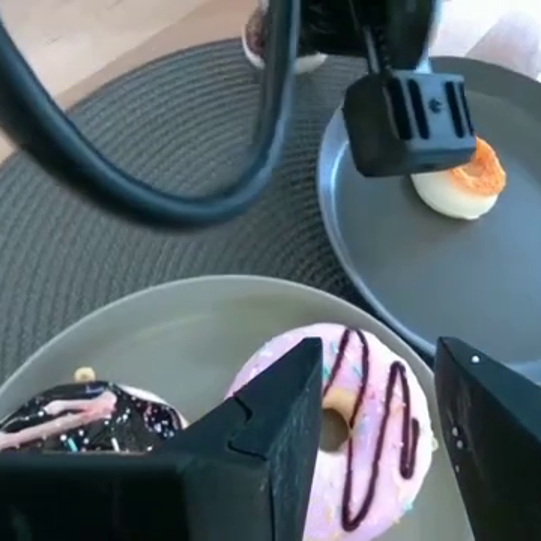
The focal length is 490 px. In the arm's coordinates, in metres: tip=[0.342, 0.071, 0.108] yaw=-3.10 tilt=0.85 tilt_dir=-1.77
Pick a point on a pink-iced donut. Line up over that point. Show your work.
Pink-iced donut: pixel (358, 438)
Going straight down, the gripper lands at: (282, 437)
Error right in the picture ≈ 0.025 m
Error up in the picture ≈ -0.004 m
Picture right, in the arm's axes = (cos(yaw), sin(yaw)) = (cos(-3.10), sin(-3.10)) = (-0.999, -0.042)
Picture up, in the arm's axes = (-sin(yaw), cos(yaw)) = (0.042, -0.999)
Move = error right × picture right + error up × picture up = 0.025 × (-0.999, -0.042) + (-0.004) × (0.042, -0.999) = (-0.025, 0.003) m
New position = tip + move = (0.342, 0.071) + (-0.025, 0.003) = (0.317, 0.074) m
Length of the move = √((-0.025)² + 0.003²) = 0.025 m
Already lined up (within 0.02 m)? 0.025 ≥ 0.02, so no
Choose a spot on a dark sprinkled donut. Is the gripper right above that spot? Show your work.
Dark sprinkled donut: pixel (66, 421)
Going straight down, the gripper lands at: (282, 437)
Error right in the picture ≈ -0.078 m
Error up in the picture ≈ -0.003 m
Picture right, in the arm's axes = (cos(yaw), sin(yaw)) = (cos(-3.10), sin(-3.10)) = (-0.999, -0.042)
Picture up, in the arm's axes = (-sin(yaw), cos(yaw)) = (0.042, -0.999)
Move = error right × picture right + error up × picture up = -0.078 × (-0.999, -0.042) + (-0.003) × (0.042, -0.999) = (0.078, 0.006) m
New position = tip + move = (0.342, 0.071) + (0.078, 0.006) = (0.420, 0.077) m
Length of the move = √(0.078² + 0.006²) = 0.078 m
Lined up (within 0.02 m)? 0.078 ≥ 0.02, so no
